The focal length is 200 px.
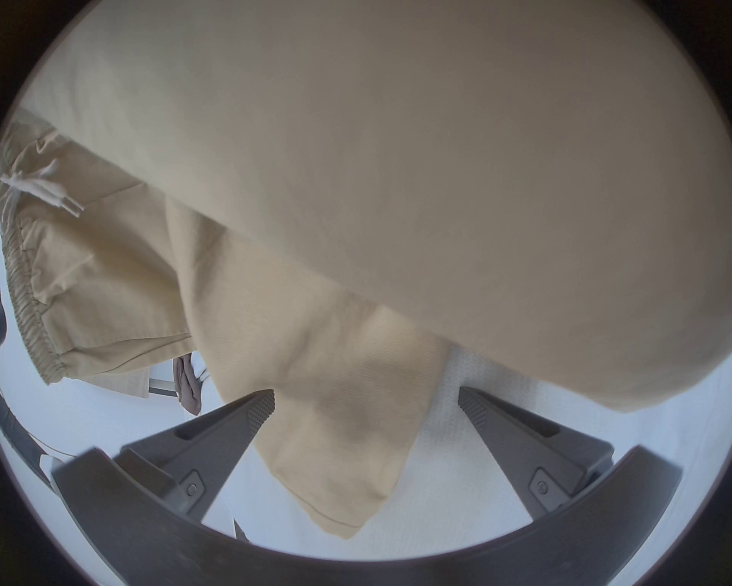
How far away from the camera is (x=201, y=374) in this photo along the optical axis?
0.274m

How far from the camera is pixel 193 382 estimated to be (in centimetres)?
27.4
